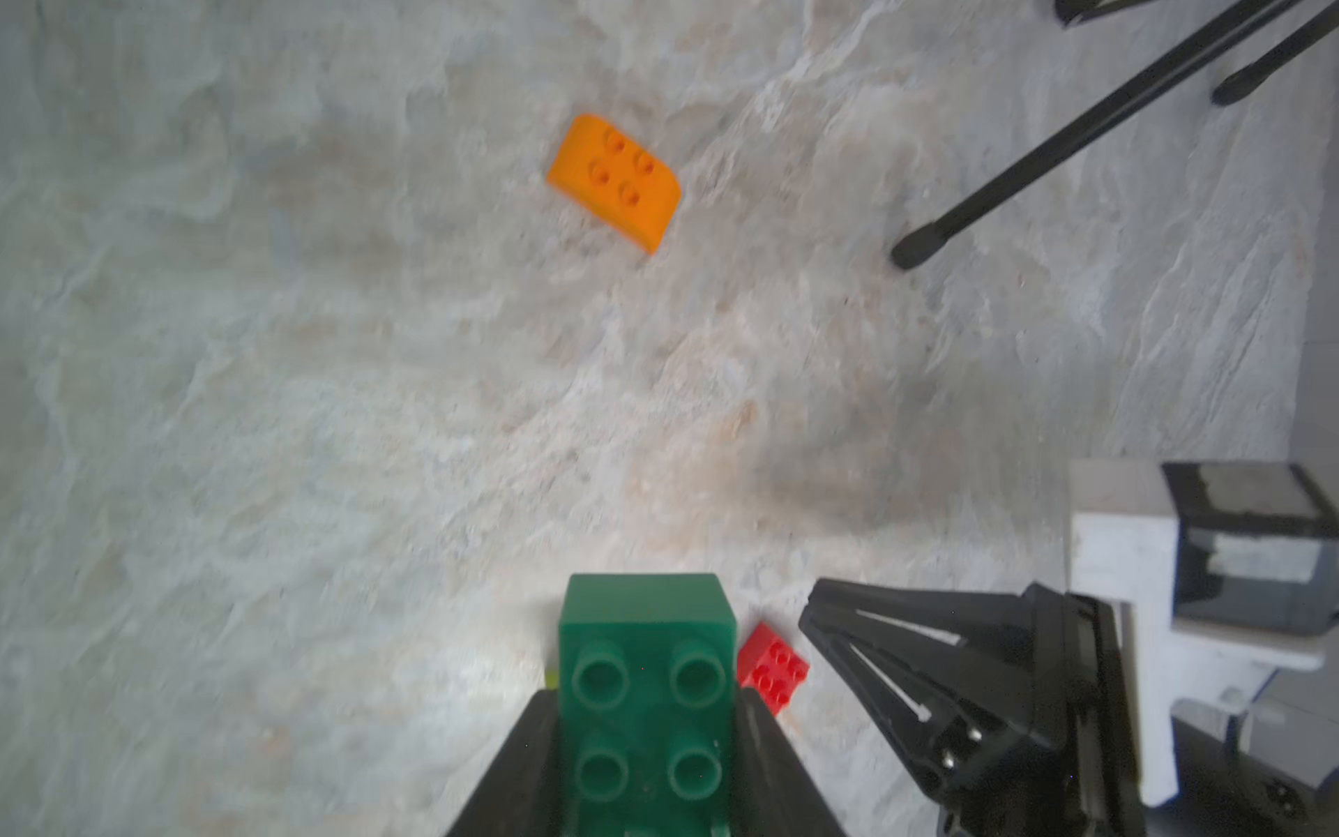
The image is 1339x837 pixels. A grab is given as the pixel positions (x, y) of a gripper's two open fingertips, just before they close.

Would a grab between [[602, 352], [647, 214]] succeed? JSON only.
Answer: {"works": false, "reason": "finger_hits_object"}

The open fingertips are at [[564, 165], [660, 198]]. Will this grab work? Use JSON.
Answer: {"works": false, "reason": "too_narrow"}

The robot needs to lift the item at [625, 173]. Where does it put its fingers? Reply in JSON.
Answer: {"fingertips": [[591, 239], [644, 134]]}

